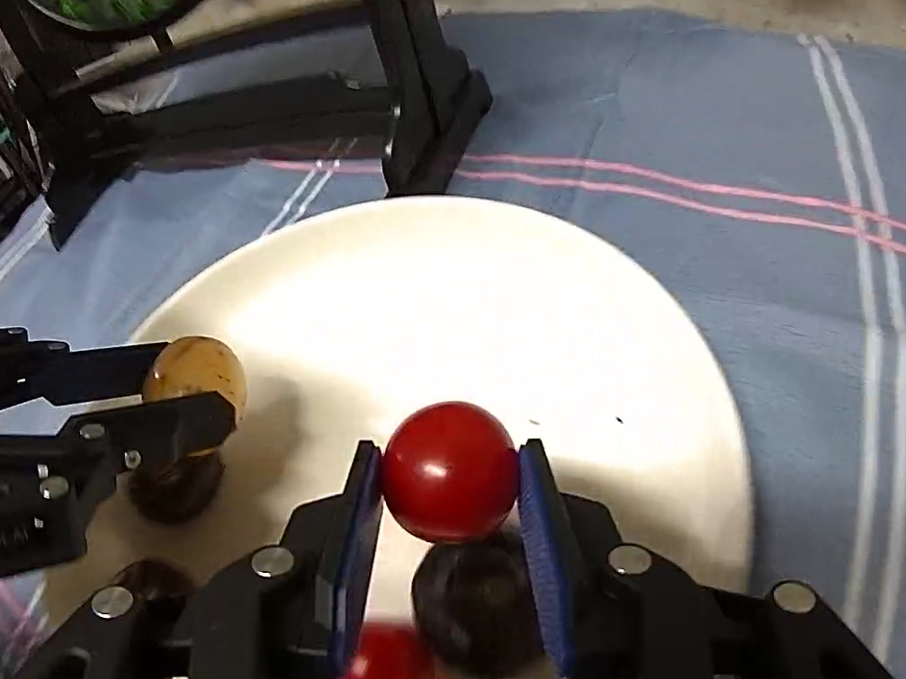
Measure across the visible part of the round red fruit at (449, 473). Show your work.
Physical size: about 3.0 cm
Edge pixels: (446, 402), (453, 541)
Apparent size = sqrt((453 - 446)^2 + (541 - 402)^2) = 139 px
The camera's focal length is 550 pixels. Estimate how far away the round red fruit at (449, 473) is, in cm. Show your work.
Distance from the camera = focal length * physical size / apparent size = 550 * 3.0 / 139 = 11.9 cm
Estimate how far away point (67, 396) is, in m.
0.157
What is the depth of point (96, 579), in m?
0.167
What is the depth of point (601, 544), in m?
0.083
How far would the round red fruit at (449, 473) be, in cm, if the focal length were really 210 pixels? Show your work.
Distance from the camera = focal length * physical size / apparent size = 210 * 3.0 / 139 = 4.5 cm
